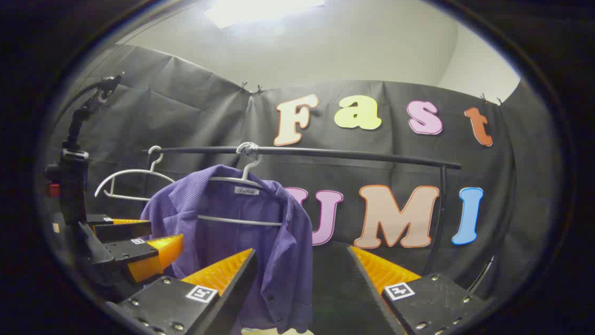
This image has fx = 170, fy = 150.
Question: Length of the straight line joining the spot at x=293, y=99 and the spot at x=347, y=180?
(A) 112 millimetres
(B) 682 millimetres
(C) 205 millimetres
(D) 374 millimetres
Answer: B

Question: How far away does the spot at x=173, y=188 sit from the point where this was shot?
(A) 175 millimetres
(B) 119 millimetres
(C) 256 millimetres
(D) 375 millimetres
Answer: C

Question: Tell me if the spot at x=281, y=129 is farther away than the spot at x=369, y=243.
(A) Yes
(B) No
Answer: A

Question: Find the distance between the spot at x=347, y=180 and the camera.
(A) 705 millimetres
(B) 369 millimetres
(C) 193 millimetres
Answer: A

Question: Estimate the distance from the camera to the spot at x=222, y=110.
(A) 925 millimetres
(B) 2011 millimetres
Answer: A

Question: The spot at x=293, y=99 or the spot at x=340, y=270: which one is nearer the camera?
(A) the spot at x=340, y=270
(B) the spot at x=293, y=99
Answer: A

